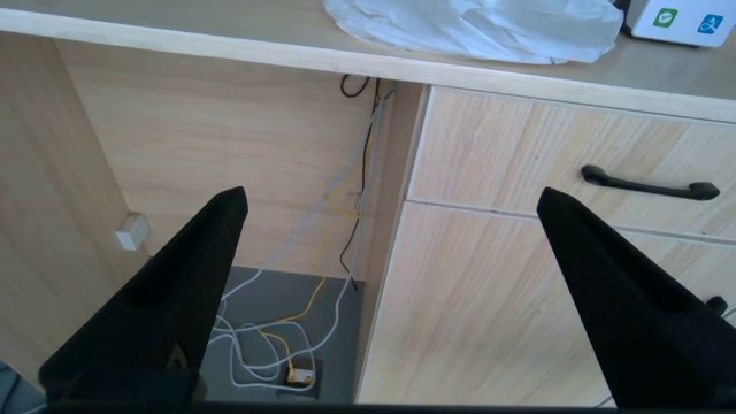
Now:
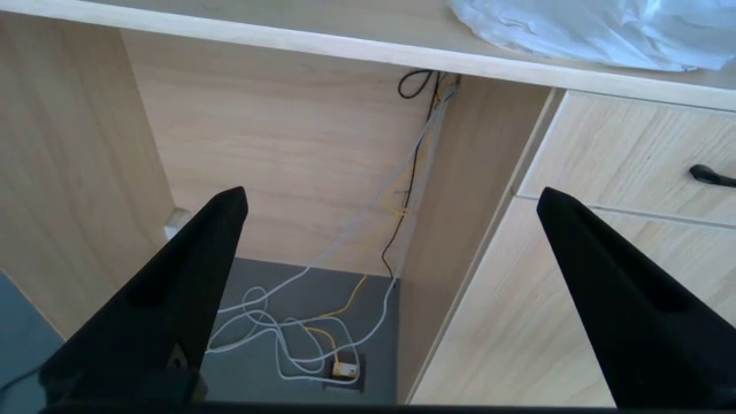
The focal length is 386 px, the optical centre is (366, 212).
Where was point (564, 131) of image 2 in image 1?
[439, 130]
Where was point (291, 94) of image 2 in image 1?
[232, 95]
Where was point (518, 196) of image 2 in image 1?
[408, 200]
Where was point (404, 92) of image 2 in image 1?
[347, 91]
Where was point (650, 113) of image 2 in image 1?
[526, 109]
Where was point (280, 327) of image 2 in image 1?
[236, 332]
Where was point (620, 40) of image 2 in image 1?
[473, 30]
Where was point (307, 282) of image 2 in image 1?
[263, 285]
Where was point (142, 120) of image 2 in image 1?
[81, 122]
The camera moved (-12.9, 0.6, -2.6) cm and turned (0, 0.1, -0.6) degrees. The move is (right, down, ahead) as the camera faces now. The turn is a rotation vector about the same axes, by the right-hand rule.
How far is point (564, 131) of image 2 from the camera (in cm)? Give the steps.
In image 1: (439, 130)
Lens distortion: small
Without the rotation = (439, 130) rotated by (0, -0.1, 0.6) degrees = (439, 131)
Disparity in x = 439 − 564 = -125 px
Pixels from centre = 439 − 366 = 73 px
Depth = (focal length × move right − pixels from centre × move ahead) ÷ disparity = (386 × (-12.9) − 73 × (-2.6)) ÷ (-125) = (-4979.4 − (-189.8)) ÷ (-125) = -4789.6 ÷ (-125) = 38.3 cm
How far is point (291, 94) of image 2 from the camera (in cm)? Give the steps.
In image 1: (232, 95)
Lens distortion: small
Without the rotation = (232, 95) rotated by (0, -0.1, 0.6) degrees = (232, 94)
Disparity in x = 232 − 291 = -59 px
Pixels from centre = 232 − 366 = -134 px
Depth = (focal length × move right − pixels from centre × move ahead) ÷ disparity = (386 × (-12.9) − (-134) × (-2.6)) ÷ (-59) = (-4979.4 − 348.4) ÷ (-59) = -5327.8 ÷ (-59) = 90.3 cm
